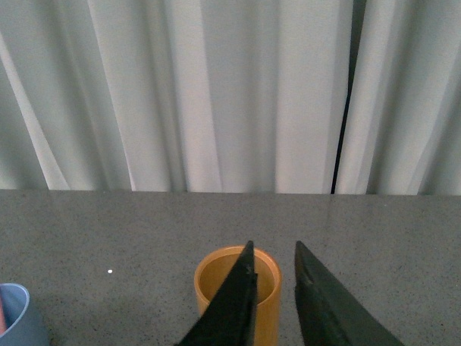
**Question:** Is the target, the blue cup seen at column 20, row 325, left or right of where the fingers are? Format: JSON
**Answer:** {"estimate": "left"}

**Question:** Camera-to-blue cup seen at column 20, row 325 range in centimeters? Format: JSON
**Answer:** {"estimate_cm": 28.0}

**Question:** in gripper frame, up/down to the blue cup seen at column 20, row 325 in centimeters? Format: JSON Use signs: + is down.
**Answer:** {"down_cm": 18.7}

